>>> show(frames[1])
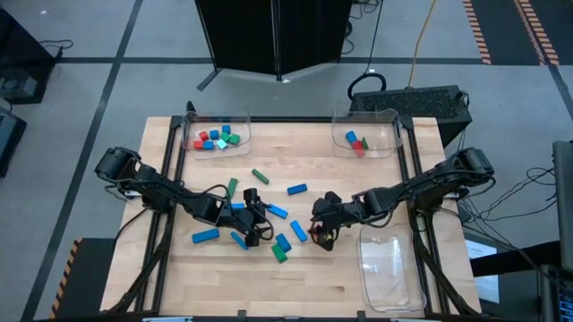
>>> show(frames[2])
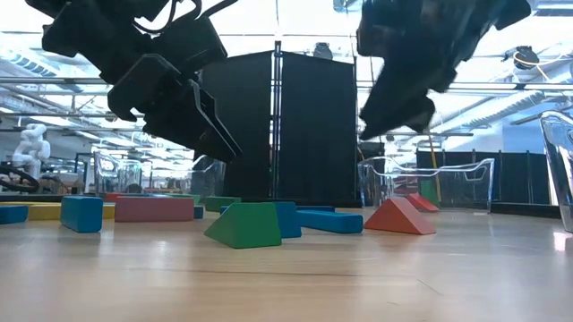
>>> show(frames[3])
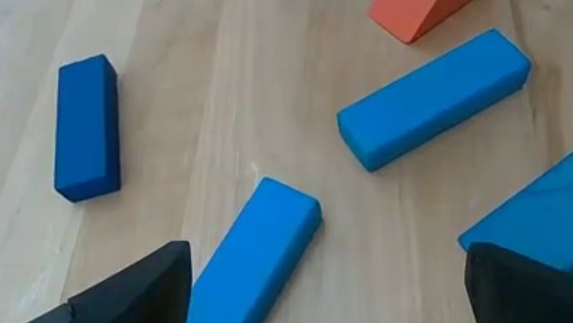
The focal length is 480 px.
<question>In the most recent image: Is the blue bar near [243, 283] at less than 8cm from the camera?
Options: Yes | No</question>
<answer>No</answer>
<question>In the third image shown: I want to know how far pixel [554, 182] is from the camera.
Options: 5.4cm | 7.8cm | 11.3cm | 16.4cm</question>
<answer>16.4cm</answer>
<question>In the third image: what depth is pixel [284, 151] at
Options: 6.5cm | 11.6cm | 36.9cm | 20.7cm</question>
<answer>20.7cm</answer>
